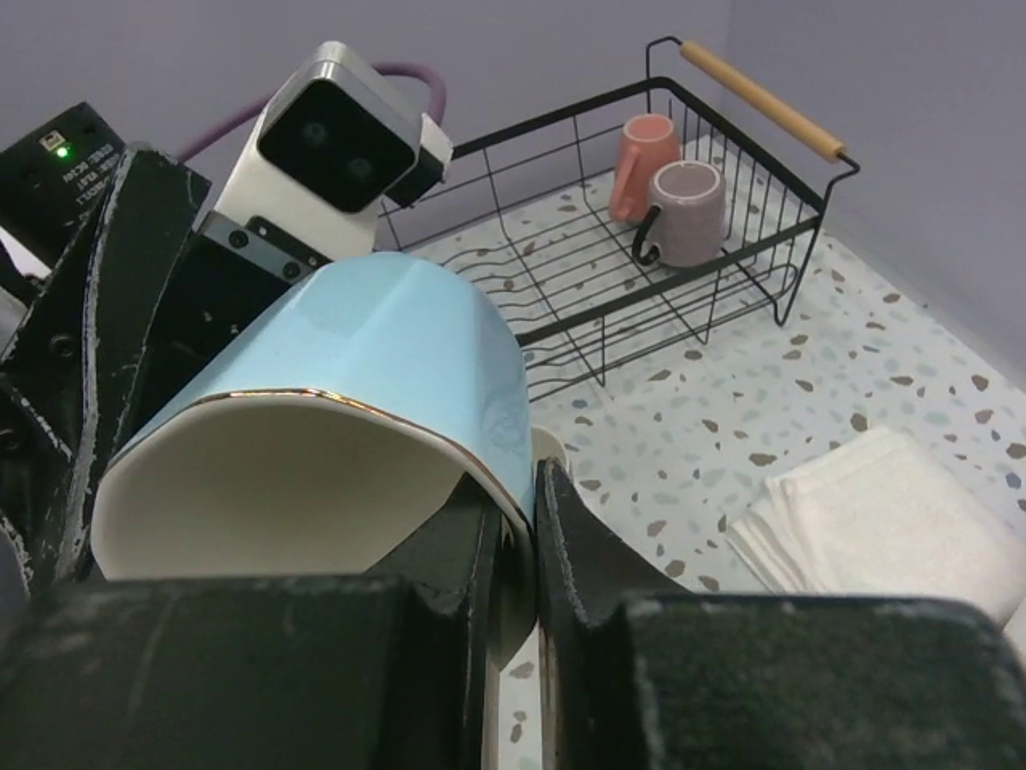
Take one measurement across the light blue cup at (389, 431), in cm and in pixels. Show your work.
True size ≈ 6.7 cm
Edges: (168, 405), (529, 448)
Size in the image = √((529 − 168)² + (448 − 405)²) = 364 px
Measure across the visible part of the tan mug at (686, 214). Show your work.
True size ≈ 8.5 cm
Edges: (648, 212), (724, 216)
Size in the image = √((724 − 648)² + (216 − 212)²) = 76 px
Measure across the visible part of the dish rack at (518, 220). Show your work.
True size ≈ 30.4 cm
Edges: (565, 107), (689, 337)
Size in the image = √((689 − 565)² + (337 − 107)²) = 261 px
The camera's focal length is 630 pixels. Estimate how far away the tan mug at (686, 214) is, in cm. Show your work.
Depth = focal length × true size ÷ size in the image = 630 × 8.5 ÷ 76 = 70.5 cm
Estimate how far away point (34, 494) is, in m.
0.157
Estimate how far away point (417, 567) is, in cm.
8.3
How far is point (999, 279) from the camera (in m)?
0.598
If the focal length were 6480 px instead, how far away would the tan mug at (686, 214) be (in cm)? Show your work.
Depth = focal length × true size ÷ size in the image = 6480 × 8.5 ÷ 76 = 724.7 cm
